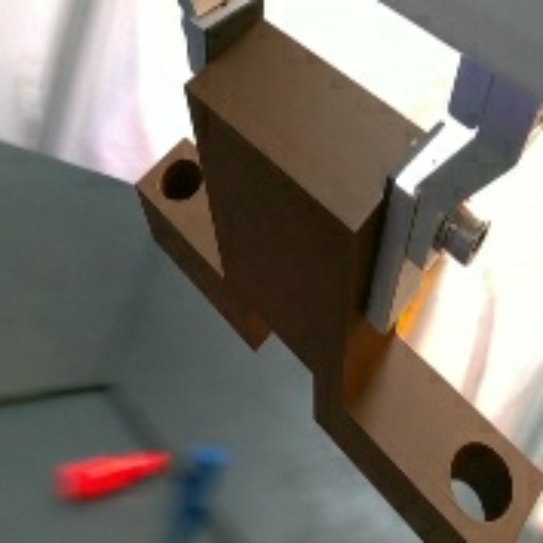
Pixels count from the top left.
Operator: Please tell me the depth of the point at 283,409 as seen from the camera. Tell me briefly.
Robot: 54.1 cm.
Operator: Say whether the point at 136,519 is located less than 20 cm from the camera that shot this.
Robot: no
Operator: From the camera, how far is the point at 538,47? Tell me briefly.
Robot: It's roughly 7.1 cm from the lens.
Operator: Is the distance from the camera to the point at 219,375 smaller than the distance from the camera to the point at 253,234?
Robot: no
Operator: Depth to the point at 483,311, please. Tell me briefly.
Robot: Its depth is about 56.3 cm.
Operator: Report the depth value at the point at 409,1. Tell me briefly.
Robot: That's 8.5 cm.
